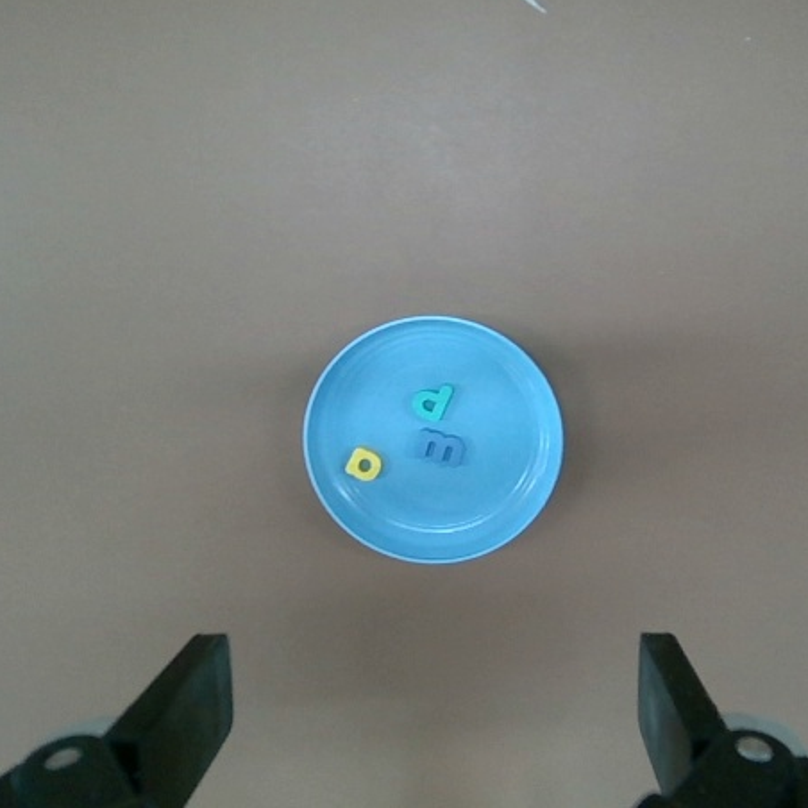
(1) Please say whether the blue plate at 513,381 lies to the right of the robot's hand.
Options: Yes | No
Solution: Yes
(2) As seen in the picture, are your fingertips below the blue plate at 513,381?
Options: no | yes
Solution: yes
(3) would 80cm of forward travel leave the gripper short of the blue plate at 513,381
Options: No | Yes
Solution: No
